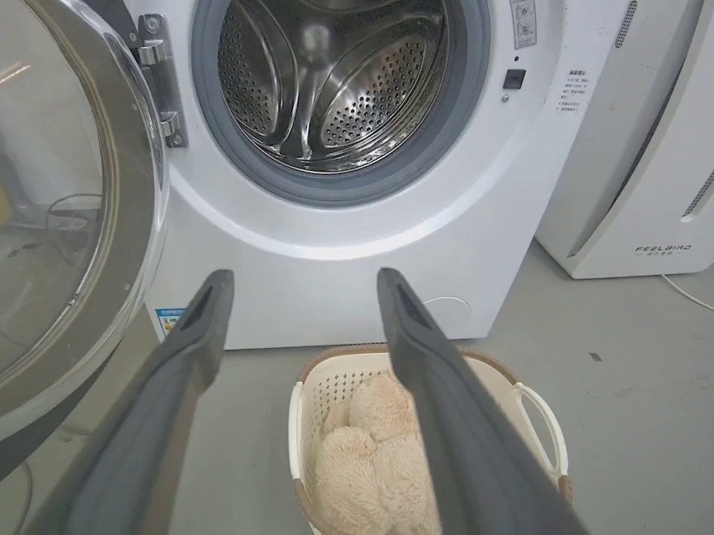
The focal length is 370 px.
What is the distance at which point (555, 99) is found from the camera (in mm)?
450

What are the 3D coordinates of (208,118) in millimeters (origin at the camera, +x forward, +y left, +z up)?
(412, 179, 180)

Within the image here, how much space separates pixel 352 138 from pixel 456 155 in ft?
1.163

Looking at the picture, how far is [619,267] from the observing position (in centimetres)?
91.5

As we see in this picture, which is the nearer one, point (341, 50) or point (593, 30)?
point (593, 30)

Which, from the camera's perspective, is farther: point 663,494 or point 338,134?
point 338,134

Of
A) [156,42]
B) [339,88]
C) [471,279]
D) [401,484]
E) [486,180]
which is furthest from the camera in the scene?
[339,88]

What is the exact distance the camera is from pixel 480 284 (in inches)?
24.90

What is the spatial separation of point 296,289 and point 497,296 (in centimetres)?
35.0

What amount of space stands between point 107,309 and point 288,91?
615 millimetres

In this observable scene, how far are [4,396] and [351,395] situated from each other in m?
0.410

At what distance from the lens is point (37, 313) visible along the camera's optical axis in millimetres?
265

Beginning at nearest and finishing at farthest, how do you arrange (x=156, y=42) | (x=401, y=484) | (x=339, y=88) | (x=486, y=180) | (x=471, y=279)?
(x=156, y=42) < (x=401, y=484) < (x=486, y=180) < (x=471, y=279) < (x=339, y=88)

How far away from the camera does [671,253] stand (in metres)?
0.905

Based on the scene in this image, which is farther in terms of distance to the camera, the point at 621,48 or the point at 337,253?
the point at 621,48

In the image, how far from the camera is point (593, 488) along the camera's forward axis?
556 millimetres

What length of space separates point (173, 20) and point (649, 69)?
793 millimetres

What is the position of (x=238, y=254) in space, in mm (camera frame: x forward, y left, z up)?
(516, 176, 19)

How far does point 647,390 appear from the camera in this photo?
27.66 inches

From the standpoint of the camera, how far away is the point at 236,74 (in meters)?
0.695

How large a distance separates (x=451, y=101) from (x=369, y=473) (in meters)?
0.461

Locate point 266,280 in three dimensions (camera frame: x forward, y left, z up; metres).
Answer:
(0.555, 0.143, -0.021)

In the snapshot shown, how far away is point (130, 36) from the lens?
0.310 metres
